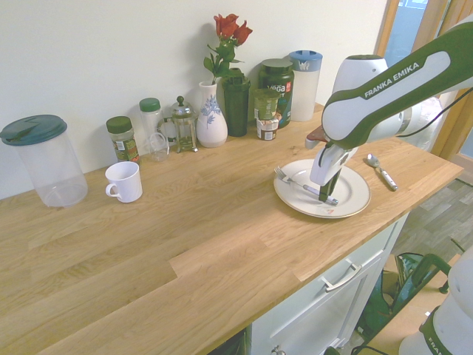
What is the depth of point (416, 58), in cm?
36.8
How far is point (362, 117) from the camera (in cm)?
44.3
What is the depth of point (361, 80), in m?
0.535
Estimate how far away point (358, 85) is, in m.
0.540
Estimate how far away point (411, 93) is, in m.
0.380
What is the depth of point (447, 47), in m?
0.340
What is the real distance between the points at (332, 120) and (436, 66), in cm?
15.9
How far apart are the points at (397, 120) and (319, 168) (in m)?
0.175
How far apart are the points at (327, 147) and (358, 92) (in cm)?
15.8
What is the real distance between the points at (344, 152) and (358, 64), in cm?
20.1
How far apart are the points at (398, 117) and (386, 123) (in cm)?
3.0
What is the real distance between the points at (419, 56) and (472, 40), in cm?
5.4
